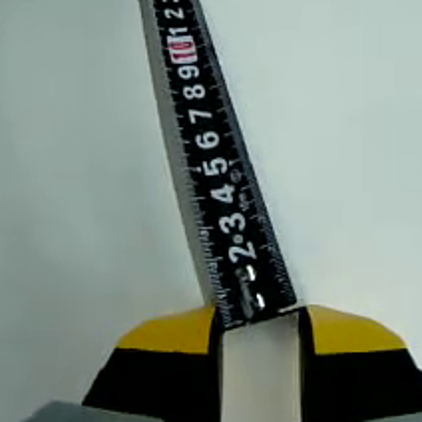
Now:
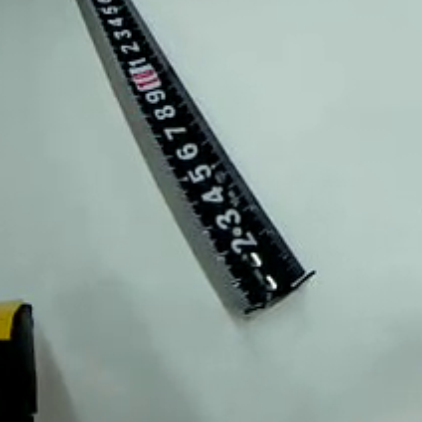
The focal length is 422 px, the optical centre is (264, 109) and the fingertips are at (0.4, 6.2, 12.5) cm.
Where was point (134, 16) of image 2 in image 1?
out of view
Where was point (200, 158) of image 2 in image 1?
[218, 150]
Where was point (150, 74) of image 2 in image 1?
[188, 47]
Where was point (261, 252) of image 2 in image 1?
[257, 267]
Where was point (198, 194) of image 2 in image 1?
[207, 188]
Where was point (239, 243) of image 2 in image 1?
[237, 252]
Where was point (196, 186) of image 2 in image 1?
[207, 179]
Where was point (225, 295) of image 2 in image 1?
[210, 303]
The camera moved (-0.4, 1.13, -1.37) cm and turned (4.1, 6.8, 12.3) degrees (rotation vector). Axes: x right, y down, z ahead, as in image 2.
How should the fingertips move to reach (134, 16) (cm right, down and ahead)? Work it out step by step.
Same point in image 1: out of view, so can't triangulate
Depth ≈ 19.2 cm
Right of the camera ≈ -6.2 cm
Down from the camera ≈ -4.5 cm
From the fingertips = (right, down, depth) − fingertips = (-6.2, -4.5, 19.2) − (0.4, 6.2, 12.5) = (-6.6, -10.7, 6.7) cm
Between the fingers? no
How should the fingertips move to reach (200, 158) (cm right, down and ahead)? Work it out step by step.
Same point in image 1: (218, 150)
Lens distortion: small
Corrected for the turn = (218, 150) rotated by (-4.1, -6.8, -12.3) degrees = (180, 196)
Disparity in y = 196 − 158 = 38 px
Pixels from centre = 196 − 109 = 87 px
Depth = (focal length × move down − pixels from centre × move ahead) / disparity = (422 × 1.13 − 87 × (-1.37)) / 38 = (476.86 − (-119.19)) / 38 = 596.05 / 38 = 15.7 cm
Right of the camera = (x − centre x) × depth / focal length = (200 − 264) × 15.7 / 422 = -2.4 cm
Down from the camera = (y − centre y) × depth / focal length = (158 − 109) × 15.7 / 422 = 1.8 cm
From the fingertips = (right, down, depth) − fingertips = (-2.4, 1.8, 15.7) − (0.4, 6.2, 12.5) = (-2.8, -4.4, 3.2) cm
Between the fingers? no
